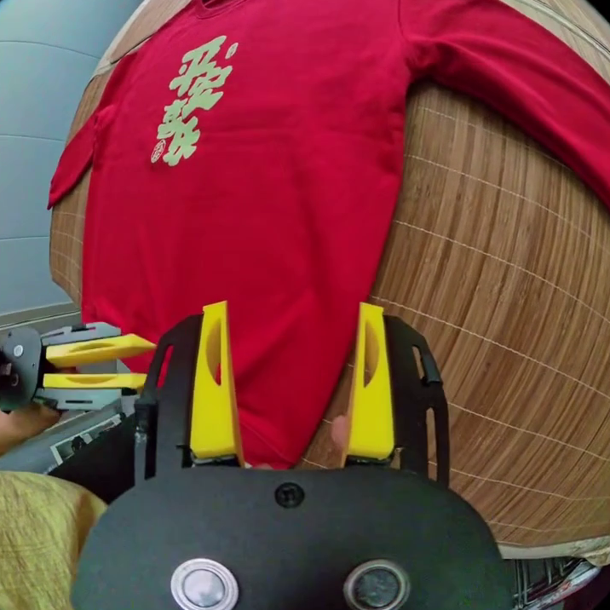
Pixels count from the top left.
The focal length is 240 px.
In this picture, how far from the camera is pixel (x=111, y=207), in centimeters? 31.5
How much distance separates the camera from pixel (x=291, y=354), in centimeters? 20.5
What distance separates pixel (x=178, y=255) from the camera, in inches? 9.6
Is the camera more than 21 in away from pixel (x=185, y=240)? Nope
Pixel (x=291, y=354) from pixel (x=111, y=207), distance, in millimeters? 410
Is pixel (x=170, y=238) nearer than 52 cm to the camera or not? Yep
